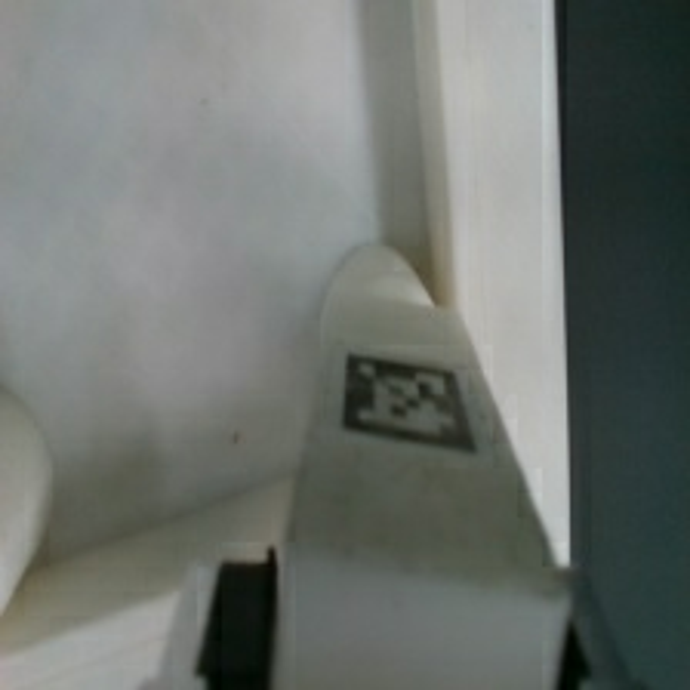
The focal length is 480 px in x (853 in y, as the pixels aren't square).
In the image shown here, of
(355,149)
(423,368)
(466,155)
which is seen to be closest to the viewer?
(423,368)

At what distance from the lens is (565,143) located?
143mm

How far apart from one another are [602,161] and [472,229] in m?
0.056

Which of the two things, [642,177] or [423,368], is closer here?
[423,368]

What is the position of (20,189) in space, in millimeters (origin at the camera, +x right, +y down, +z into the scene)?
(-88, -22, 130)

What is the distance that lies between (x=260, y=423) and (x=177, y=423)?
2.4 centimetres

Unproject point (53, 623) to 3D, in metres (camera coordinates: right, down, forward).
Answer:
(-0.079, 0.043, 0.131)

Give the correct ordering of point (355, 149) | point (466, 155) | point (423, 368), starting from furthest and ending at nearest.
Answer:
point (355, 149)
point (466, 155)
point (423, 368)

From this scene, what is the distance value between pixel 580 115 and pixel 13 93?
155 millimetres

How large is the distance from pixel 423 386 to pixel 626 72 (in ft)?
0.329

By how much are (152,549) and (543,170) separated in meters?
0.121

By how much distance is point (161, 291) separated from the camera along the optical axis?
13.7cm

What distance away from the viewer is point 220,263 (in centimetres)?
13.7

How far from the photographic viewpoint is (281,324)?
0.142 meters

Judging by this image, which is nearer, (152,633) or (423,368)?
(423,368)

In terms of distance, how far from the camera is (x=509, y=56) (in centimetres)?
11.0

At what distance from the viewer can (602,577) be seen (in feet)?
0.560

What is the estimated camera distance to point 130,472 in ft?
0.477

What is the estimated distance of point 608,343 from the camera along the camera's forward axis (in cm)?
15.6

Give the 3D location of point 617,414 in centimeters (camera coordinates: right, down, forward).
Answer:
(8.8, 1.4, 16.0)

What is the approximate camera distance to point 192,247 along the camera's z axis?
0.446 feet

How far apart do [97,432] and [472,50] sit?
4.67 inches

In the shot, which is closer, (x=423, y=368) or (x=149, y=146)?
(x=423, y=368)
